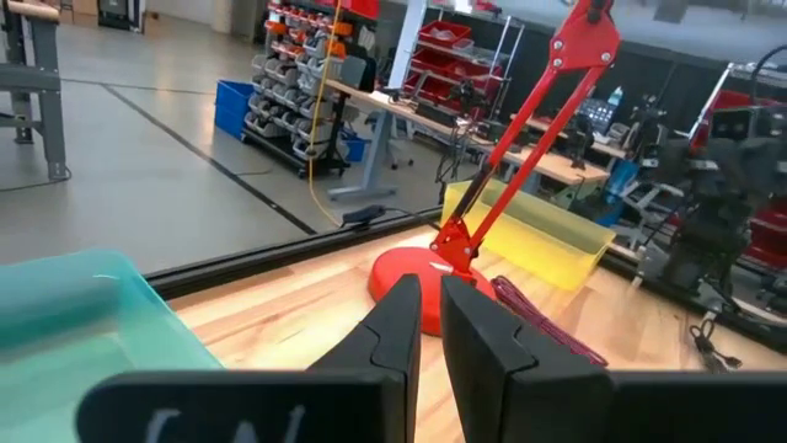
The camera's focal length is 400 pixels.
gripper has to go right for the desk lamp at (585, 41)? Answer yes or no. Yes
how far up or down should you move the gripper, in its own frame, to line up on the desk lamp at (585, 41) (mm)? Up: 86 millimetres
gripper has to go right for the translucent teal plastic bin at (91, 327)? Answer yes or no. No
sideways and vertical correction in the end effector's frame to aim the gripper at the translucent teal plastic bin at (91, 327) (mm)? Left: 234 millimetres / down: 114 millimetres
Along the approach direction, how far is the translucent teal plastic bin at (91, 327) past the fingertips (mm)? ~148 millimetres
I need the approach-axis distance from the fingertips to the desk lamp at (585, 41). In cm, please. ~26.0 centimetres
